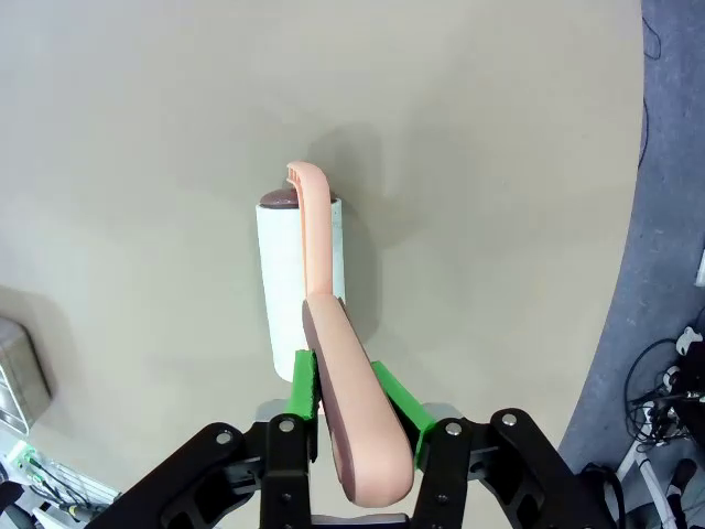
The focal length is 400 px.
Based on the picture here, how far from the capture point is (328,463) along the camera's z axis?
11.97 inches

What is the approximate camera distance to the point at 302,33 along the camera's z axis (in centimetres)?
19.0

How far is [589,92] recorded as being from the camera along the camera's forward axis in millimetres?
176

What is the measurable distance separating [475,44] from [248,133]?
0.444 ft

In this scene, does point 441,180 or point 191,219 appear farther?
point 191,219

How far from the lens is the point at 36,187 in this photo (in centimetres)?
25.4

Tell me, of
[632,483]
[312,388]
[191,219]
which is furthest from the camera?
[632,483]

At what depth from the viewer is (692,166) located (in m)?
0.963

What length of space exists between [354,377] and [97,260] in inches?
9.75

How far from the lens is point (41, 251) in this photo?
10.89 inches

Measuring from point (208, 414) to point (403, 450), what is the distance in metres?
0.254

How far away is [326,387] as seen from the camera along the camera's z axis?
0.425 ft

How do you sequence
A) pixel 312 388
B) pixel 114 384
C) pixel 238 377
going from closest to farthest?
1. pixel 312 388
2. pixel 238 377
3. pixel 114 384

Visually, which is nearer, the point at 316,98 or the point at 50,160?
the point at 316,98

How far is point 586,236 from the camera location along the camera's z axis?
0.676 ft

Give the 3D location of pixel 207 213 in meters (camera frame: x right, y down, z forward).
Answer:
(-0.092, -0.036, 0.238)

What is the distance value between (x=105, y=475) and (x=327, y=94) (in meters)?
0.509

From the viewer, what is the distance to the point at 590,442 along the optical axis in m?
1.391

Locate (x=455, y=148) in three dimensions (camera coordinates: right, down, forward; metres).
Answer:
(0.054, -0.065, 0.202)

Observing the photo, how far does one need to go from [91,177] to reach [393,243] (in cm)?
22.1

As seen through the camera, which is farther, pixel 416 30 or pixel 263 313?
pixel 263 313

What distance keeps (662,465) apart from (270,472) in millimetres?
2096

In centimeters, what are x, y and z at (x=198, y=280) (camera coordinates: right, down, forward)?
(-10.5, 0.6, 25.7)
